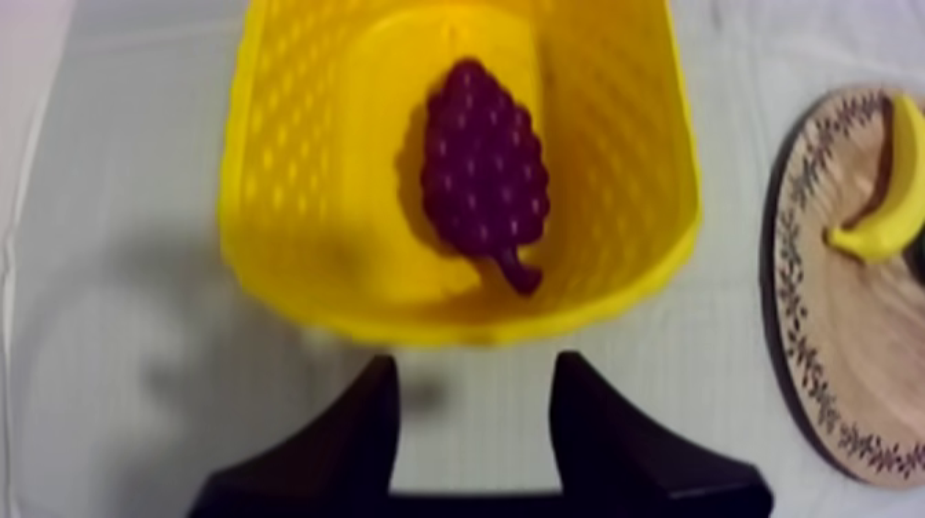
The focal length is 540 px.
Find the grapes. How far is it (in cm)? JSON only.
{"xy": [483, 172], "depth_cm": 27.0}
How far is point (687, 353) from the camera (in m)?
0.301
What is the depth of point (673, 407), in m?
0.296
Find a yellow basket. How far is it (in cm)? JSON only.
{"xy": [604, 137], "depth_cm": 27.5}
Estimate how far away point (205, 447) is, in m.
0.286
